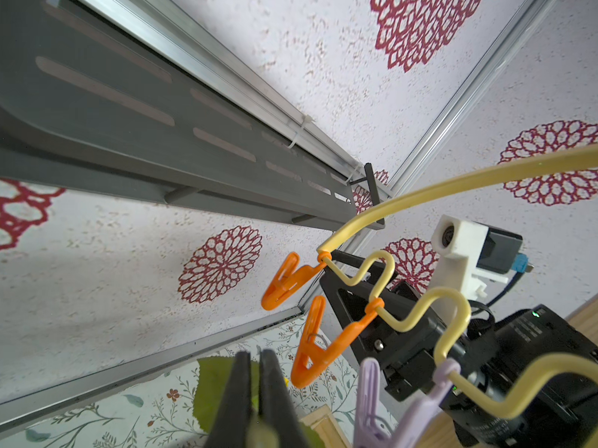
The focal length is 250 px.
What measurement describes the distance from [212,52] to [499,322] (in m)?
0.326

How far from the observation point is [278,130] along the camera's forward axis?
0.281m

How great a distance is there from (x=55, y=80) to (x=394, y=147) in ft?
2.072

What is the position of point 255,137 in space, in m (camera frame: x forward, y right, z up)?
(0.249, -0.045, 0.082)

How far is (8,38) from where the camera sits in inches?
3.31

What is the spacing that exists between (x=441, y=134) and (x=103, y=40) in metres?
0.749

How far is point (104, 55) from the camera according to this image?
0.426 ft

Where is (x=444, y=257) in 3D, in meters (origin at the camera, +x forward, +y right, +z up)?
(0.240, 0.123, -0.027)

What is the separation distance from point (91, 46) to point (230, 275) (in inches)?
15.35

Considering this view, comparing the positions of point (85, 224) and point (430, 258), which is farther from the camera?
point (430, 258)

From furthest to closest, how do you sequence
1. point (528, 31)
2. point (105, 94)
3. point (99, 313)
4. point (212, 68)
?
point (528, 31), point (99, 313), point (212, 68), point (105, 94)

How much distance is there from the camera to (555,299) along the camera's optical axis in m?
0.609

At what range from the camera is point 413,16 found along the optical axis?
384 millimetres

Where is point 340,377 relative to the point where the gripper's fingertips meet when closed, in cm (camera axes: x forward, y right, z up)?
(54.4, 11.0, -30.2)

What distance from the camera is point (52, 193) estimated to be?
0.614 ft

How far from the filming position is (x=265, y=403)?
68mm

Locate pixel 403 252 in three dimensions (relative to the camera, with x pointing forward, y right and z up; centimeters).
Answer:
(74.9, 28.0, -7.5)

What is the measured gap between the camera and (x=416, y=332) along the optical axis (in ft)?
0.662

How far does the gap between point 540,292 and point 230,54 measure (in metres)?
0.749

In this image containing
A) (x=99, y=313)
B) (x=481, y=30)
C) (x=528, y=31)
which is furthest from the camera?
(x=528, y=31)

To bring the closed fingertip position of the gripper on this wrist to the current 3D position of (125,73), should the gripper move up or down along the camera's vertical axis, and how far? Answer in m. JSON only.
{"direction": "up", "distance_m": 0.137}

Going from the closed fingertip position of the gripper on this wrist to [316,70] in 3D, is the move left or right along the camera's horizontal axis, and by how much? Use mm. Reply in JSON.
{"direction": "right", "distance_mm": 34}

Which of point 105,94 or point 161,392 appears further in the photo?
point 161,392

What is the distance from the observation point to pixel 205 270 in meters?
0.401

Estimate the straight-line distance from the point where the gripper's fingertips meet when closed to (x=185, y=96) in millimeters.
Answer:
178

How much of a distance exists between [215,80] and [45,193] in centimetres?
17.1
